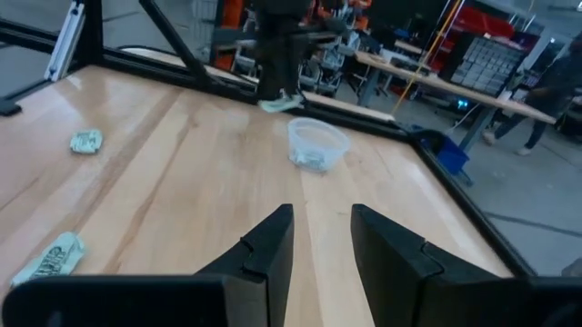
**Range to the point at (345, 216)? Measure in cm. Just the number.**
41

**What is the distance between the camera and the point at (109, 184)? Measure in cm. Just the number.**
33

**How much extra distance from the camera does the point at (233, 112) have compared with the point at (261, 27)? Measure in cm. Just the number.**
20

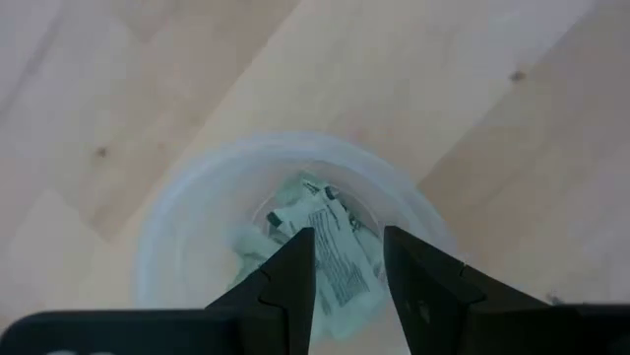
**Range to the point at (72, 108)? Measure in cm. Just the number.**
15

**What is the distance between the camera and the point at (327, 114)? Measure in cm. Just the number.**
13

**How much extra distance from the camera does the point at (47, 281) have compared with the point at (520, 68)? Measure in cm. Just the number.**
3

